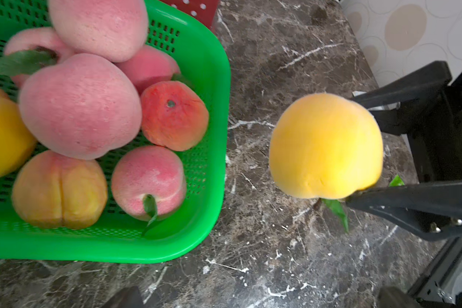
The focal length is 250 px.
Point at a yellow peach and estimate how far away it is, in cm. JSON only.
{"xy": [327, 145], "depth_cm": 14.6}
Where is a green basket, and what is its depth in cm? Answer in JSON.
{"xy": [218, 112], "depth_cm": 28.5}
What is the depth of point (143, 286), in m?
0.279
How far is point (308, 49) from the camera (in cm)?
57.5
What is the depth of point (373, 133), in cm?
15.9
